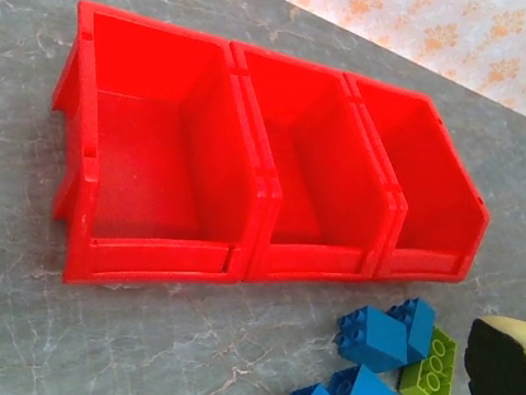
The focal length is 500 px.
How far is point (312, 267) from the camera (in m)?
0.36
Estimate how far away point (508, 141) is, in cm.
73.9
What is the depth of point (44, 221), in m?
0.33
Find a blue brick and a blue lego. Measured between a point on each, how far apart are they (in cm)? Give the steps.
Blue brick: pixel (373, 339), depth ~ 36.2 cm
Blue lego: pixel (355, 386), depth ~ 33.3 cm
Offset across the image ~ 3.0 cm
Depth offset = 36.2 - 33.3 = 2.9 cm
Distance = sqrt(offset across the image**2 + depth offset**2) = sqrt(3.0**2 + 2.9**2) = 4.2 cm
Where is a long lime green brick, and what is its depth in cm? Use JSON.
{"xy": [426, 381], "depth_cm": 37.8}
